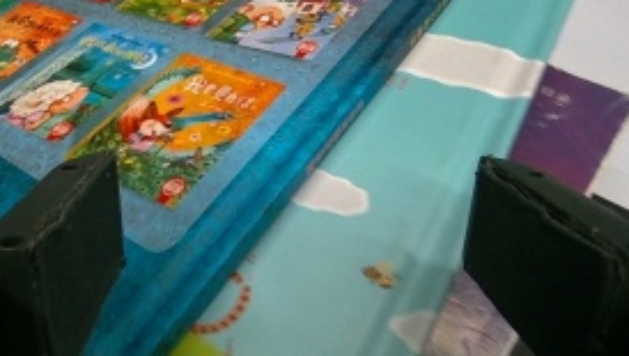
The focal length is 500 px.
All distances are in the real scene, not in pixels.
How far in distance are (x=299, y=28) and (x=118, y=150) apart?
0.250ft

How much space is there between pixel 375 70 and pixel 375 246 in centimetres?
5.9

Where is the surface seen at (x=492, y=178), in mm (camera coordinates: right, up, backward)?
(31, 0, -93)

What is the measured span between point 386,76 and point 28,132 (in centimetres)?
11.2

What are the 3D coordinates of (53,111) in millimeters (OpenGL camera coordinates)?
(-85, 22, -152)

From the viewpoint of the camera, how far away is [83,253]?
2.94 inches

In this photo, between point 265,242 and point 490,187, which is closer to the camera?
point 490,187

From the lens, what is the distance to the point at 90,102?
0.506ft

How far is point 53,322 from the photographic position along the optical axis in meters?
0.065

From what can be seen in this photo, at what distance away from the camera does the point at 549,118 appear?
0.595 ft

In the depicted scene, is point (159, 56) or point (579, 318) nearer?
point (579, 318)

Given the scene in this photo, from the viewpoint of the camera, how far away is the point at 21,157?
13.6 centimetres

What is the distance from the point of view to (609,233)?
0.246 ft

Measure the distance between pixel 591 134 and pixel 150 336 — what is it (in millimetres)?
156

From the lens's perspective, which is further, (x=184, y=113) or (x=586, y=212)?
(x=184, y=113)

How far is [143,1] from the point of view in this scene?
0.192 metres

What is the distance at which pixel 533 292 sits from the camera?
85 millimetres

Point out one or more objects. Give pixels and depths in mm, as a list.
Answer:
- purple book (570,122): 181 mm
- turquoise book (363,237): 120 mm
